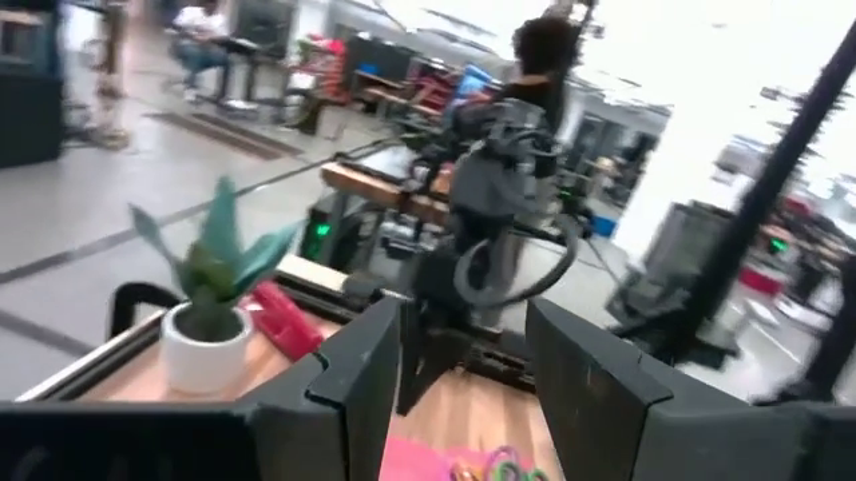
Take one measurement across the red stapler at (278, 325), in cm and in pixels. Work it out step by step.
True size ≈ 6.1 cm
Edges: (268, 336), (296, 307)
Size in the image = √((296 - 268)² + (336 - 307)²) = 40 px
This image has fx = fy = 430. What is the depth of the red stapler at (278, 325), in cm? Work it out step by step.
Distance from the camera = focal length · true size / size in the image = 430 · 6.1 / 40 = 65.6 cm
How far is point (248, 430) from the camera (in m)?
0.034
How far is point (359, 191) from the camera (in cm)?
180.7
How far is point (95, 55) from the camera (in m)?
3.570
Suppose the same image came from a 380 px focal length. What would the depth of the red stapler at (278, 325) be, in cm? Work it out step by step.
Distance from the camera = focal length · true size / size in the image = 380 · 6.1 / 40 = 58.0 cm
